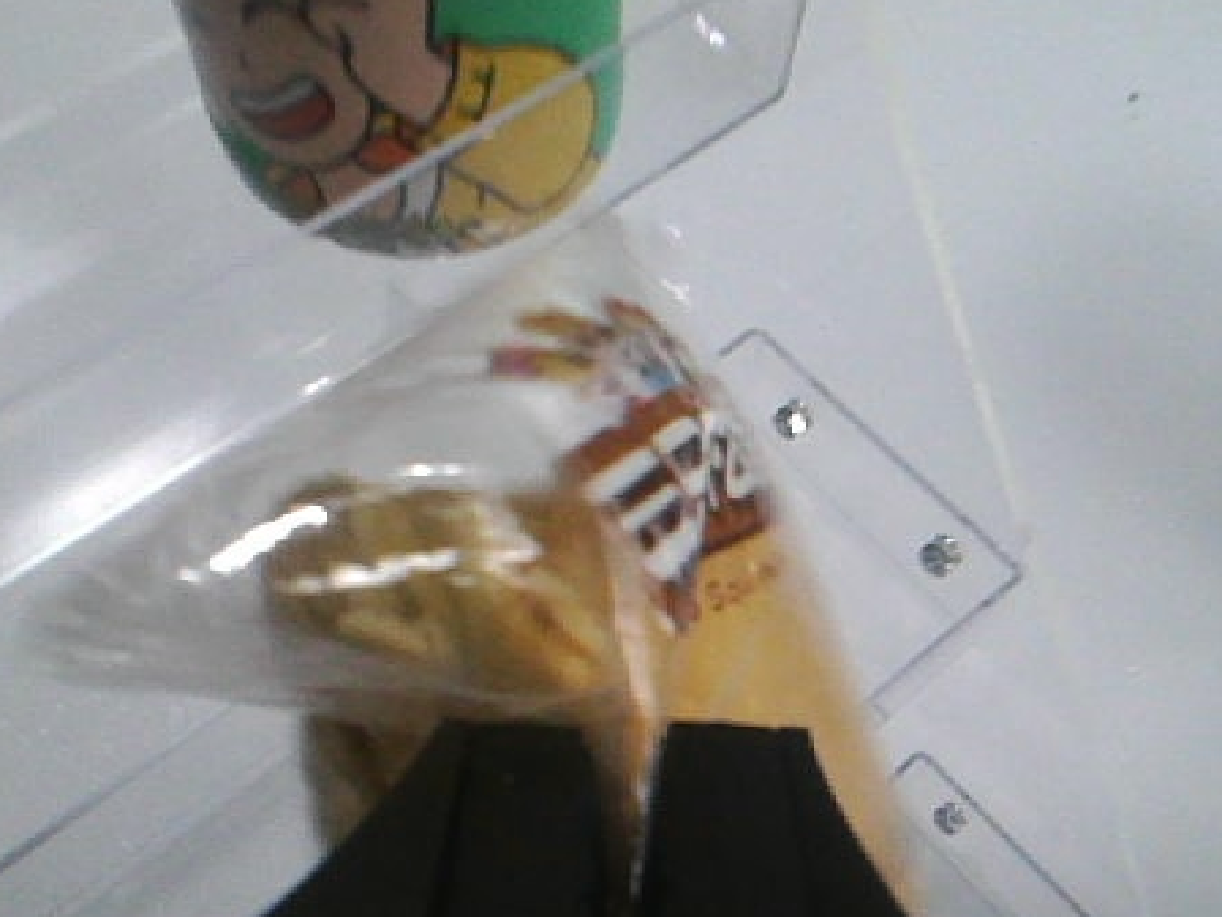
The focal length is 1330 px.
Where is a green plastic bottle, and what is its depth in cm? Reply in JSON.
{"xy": [355, 44], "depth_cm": 17.3}
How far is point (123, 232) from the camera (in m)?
0.469
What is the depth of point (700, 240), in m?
0.471
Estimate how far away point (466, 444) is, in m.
0.169
